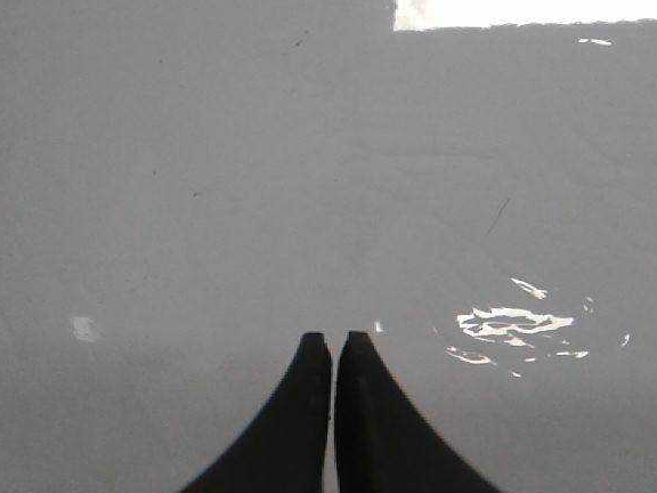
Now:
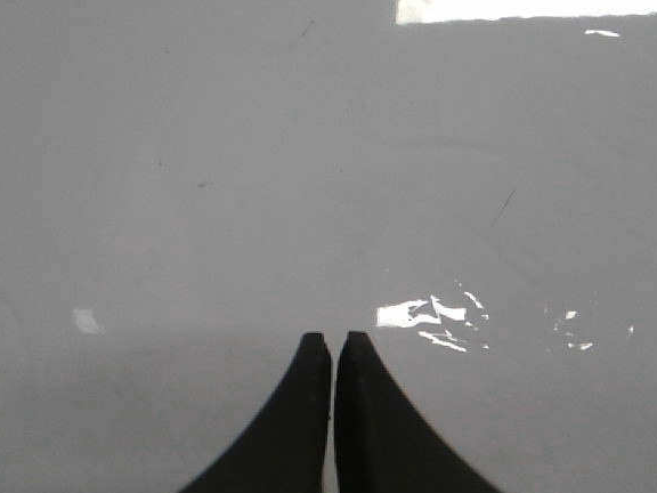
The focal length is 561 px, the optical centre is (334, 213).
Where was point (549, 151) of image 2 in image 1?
[542, 158]
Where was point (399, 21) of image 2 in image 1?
[394, 29]
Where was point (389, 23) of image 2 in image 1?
[384, 31]
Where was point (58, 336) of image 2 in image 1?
[53, 345]
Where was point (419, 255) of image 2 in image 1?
[413, 262]
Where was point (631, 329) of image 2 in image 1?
[627, 337]
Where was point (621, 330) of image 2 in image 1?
[616, 338]
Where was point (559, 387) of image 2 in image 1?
[554, 395]
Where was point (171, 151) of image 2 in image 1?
[166, 160]
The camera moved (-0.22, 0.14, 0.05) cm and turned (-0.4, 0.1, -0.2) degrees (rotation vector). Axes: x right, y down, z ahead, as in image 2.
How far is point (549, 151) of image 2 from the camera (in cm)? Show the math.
Match in image 1: (542, 158)
Lens distortion: small
Without the rotation = (542, 158) rotated by (0.4, -0.1, 0.2) degrees = (541, 155)
Disparity in x = 541 - 549 = -8 px, too small to triangulate
Depth by eye ~ 20.4 cm
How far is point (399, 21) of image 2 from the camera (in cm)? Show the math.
Match in image 1: (394, 29)
Lens distortion: small
Without the rotation = (394, 29) rotated by (0.4, -0.1, 0.2) degrees = (394, 25)
Disparity in x = 394 - 399 = -5 px, too small to triangulate
Depth by eye ~ 21.7 cm
